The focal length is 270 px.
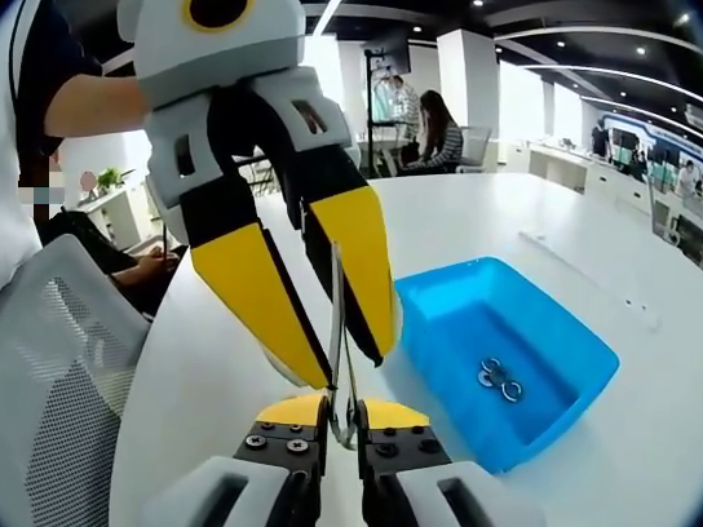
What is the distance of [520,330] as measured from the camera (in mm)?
213

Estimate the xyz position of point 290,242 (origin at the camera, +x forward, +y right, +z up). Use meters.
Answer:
(0.425, -0.097, 0.034)

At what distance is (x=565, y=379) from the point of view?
157 millimetres

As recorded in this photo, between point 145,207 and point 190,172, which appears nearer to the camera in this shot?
point 190,172

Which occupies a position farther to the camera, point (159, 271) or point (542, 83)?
point (542, 83)

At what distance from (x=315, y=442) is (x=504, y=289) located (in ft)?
0.752

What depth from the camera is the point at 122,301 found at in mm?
232

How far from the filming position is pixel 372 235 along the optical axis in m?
0.083

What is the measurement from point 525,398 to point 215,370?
25.8 cm

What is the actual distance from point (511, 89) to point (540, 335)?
5.188 m

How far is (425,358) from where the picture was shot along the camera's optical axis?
0.605 feet

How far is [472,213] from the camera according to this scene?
49.7 centimetres

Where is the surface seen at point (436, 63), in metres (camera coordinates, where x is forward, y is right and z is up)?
(3.495, 1.418, 3.334)

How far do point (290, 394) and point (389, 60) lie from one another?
6.574 ft

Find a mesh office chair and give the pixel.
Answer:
(58, 386)

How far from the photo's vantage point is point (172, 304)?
29.3 centimetres

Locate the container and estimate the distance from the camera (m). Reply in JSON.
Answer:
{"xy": [538, 397], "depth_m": 0.156}

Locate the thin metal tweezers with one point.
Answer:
(339, 346)

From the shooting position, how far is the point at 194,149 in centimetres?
7.9
